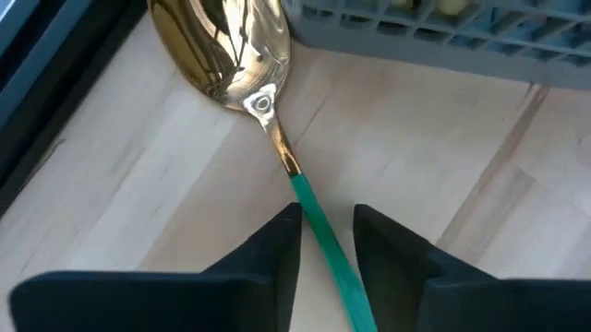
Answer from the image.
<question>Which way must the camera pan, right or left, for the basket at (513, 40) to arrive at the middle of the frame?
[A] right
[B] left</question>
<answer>[A] right</answer>
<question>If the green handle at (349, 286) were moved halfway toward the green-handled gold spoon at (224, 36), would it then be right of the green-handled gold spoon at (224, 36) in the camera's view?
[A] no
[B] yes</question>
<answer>[B] yes</answer>
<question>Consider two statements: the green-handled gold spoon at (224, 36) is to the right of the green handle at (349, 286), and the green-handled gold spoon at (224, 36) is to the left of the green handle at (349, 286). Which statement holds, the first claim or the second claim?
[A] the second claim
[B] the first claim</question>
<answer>[A] the second claim</answer>
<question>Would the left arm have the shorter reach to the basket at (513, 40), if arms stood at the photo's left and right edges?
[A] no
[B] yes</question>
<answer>[A] no</answer>
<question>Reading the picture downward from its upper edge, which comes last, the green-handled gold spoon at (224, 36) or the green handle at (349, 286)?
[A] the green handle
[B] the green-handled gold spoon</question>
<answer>[A] the green handle</answer>
